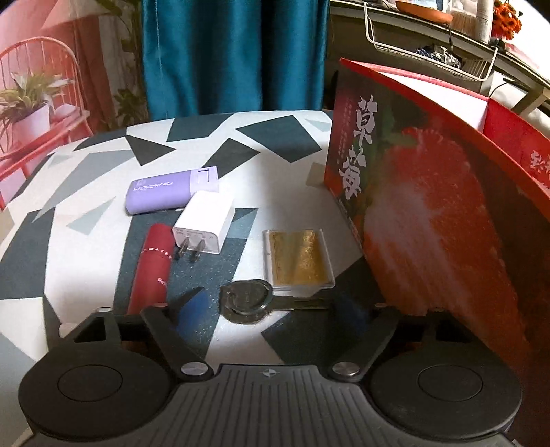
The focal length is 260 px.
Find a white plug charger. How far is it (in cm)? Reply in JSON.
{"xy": [204, 224], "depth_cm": 17.5}
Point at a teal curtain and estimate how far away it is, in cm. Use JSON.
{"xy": [233, 55], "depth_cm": 33.8}
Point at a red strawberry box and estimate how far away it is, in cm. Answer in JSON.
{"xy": [429, 213], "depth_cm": 10.5}
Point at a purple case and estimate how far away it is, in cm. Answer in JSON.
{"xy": [172, 189], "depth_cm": 20.8}
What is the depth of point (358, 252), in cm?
19.1
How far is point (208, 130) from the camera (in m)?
0.346
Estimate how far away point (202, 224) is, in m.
0.175
